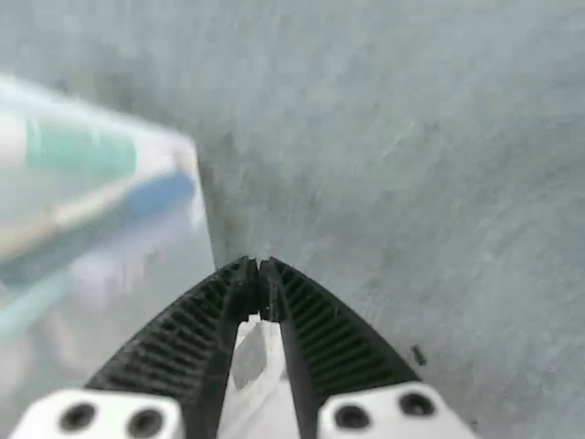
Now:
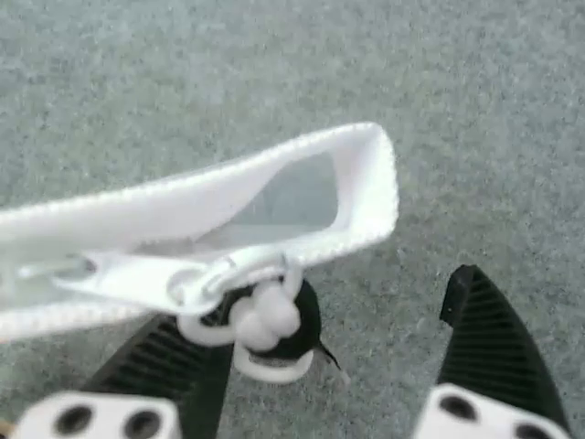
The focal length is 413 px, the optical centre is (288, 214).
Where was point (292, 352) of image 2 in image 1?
moved
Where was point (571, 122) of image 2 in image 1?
out of view
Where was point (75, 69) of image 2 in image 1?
out of view
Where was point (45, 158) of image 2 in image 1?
out of view
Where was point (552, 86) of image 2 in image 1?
out of view
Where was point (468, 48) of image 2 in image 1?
out of view
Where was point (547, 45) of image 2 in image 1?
out of view
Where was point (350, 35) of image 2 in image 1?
out of view
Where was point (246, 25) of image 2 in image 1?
out of view
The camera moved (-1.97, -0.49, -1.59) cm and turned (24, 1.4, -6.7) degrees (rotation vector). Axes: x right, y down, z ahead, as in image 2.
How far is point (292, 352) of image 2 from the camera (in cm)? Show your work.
Match in image 1: it moved, so can't triangulate
Depth ≈ 10.5 cm
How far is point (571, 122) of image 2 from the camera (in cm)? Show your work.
Match in image 1: out of view, so can't triangulate
Depth ≈ 27.9 cm
